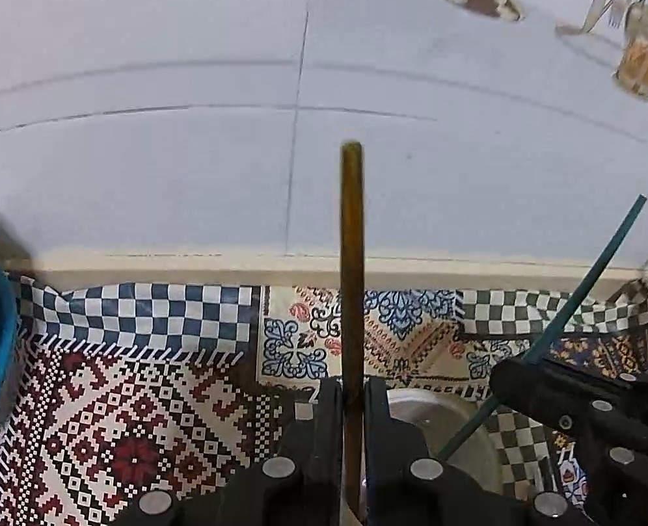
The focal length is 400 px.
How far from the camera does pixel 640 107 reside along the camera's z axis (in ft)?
0.738

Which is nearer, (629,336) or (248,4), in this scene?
(248,4)

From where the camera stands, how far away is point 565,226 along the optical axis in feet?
1.046

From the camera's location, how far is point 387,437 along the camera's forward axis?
88 millimetres

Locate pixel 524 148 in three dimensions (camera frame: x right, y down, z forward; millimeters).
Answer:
(145, -87, 260)

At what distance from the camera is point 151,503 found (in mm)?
64

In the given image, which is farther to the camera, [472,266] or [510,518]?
[472,266]

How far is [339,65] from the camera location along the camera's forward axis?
0.701 ft

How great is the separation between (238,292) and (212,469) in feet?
0.454

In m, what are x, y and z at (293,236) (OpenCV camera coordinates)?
(-0.023, -0.020, 0.310)

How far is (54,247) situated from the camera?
28.9 centimetres

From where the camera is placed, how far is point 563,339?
0.342 metres

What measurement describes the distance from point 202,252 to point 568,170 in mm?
304

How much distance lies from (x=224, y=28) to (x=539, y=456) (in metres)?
0.369

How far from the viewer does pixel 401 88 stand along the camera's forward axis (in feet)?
0.744

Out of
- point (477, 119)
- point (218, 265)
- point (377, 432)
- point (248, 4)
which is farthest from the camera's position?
point (218, 265)

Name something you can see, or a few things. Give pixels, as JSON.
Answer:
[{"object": "brown stick", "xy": [352, 262]}, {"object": "steel container", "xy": [440, 424]}]

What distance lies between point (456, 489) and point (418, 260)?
0.282 metres
